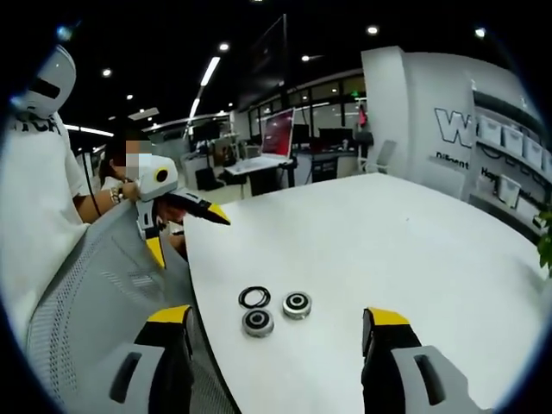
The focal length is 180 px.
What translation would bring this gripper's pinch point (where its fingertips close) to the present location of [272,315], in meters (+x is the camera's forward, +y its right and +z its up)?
(0.114, -0.012, -0.075)

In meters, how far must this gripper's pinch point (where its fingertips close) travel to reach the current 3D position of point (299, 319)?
0.13

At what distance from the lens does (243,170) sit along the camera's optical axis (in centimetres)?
71.2

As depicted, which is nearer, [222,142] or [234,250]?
[234,250]

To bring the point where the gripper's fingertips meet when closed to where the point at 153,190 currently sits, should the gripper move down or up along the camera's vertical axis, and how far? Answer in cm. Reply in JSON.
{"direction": "up", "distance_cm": 10.8}

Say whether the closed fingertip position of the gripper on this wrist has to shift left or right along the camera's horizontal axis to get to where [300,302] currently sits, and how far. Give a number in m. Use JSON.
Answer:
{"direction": "right", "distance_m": 0.027}

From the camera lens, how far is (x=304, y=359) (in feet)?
0.56

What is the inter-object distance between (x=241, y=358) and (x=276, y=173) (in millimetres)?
2391

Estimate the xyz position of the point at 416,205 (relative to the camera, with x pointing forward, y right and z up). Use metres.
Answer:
(0.564, 0.537, 0.058)

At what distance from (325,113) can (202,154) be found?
2681 millimetres

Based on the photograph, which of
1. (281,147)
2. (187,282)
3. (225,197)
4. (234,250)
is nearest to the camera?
(187,282)

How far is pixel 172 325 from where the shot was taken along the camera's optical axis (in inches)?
3.98

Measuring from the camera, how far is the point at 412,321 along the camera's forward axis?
185 millimetres

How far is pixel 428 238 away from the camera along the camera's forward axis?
0.37m

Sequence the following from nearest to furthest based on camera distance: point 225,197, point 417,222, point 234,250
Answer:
1. point 234,250
2. point 417,222
3. point 225,197

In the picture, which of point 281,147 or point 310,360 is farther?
point 281,147

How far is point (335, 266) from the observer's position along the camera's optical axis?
324 millimetres

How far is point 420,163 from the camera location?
1.64m

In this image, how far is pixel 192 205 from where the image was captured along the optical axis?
0.865ft

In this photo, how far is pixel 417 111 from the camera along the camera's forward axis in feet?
4.76

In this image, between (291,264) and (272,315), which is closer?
(272,315)

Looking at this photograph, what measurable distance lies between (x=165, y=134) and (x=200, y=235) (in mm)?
5412

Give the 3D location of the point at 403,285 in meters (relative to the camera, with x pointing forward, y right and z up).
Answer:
(0.255, 0.222, -0.115)

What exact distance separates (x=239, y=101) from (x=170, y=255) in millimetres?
5225

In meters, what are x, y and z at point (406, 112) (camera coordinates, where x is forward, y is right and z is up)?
(1.569, 1.611, 1.357)

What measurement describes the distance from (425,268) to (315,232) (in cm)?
28.0

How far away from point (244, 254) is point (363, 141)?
2.47 metres
